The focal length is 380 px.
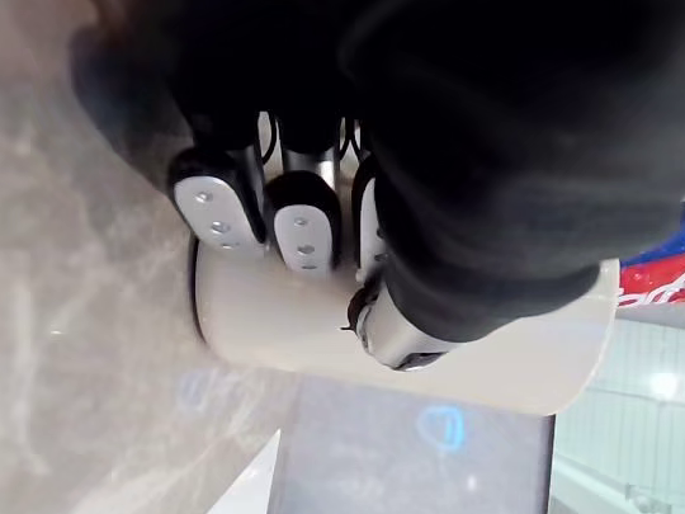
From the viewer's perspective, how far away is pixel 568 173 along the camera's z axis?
2.12 inches

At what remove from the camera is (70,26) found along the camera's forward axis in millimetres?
77

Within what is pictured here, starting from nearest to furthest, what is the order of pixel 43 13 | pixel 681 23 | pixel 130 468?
pixel 681 23 < pixel 43 13 < pixel 130 468

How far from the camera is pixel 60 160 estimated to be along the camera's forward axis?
7.9 centimetres

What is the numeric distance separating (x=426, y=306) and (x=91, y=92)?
8.4 cm

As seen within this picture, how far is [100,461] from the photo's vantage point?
0.11 metres

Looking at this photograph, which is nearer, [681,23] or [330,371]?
[681,23]

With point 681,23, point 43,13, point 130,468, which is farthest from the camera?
point 130,468

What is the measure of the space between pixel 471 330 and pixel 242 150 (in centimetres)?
7.0

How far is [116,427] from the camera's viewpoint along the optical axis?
0.11 m

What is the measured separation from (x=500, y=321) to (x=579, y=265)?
0.070 ft

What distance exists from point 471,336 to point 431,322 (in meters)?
0.01

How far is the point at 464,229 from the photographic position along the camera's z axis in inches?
2.57

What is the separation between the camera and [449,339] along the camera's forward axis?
9.5 cm

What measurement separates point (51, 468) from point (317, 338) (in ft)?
0.27

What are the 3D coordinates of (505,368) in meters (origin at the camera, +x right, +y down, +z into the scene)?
(0.061, 0.042, 0.138)

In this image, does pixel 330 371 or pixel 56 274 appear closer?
pixel 56 274

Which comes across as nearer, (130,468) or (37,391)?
(37,391)

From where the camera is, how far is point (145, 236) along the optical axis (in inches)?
4.32

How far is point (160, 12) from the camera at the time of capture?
0.07 metres

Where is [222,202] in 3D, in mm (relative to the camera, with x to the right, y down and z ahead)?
(-30, -14, 101)

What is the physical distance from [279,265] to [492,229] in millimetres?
89

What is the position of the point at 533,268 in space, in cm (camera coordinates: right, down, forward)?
(3.7, 0.2, 7.2)
